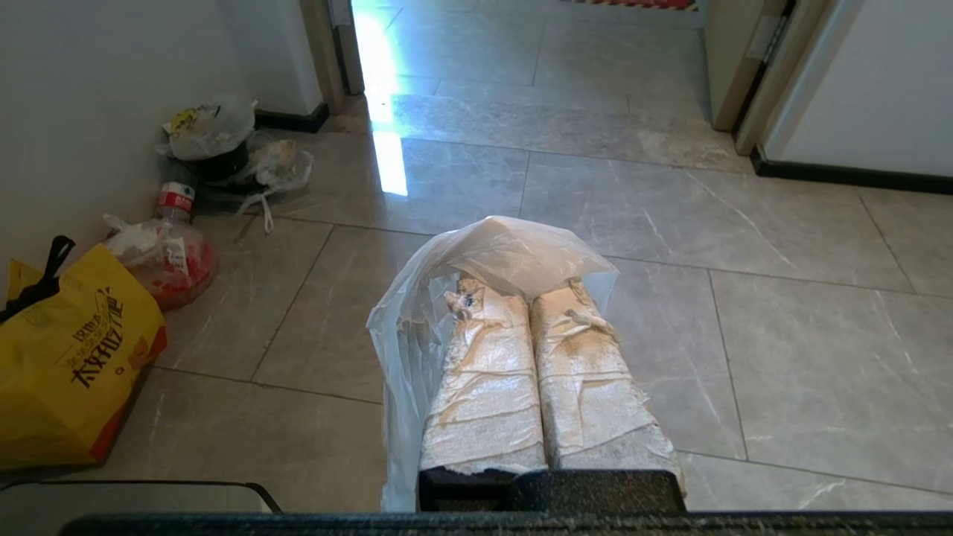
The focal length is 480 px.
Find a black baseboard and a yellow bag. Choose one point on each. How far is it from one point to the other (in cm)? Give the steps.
Black baseboard: at (785, 170), depth: about 121.7 cm
Yellow bag: at (84, 337), depth: about 68.9 cm
Gap in the image plane: about 140.3 cm
Depth gap = 121.7 - 68.9 = 52.8 cm
Total distance = sqrt(gap in the image plane^2 + depth gap^2) = sqrt(140.3^2 + 52.8^2) = 149.9 cm
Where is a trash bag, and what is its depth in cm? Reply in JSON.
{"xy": [160, 248], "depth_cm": 87.1}
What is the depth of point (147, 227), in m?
0.899
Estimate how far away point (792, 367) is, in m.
0.857
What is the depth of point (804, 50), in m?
1.077
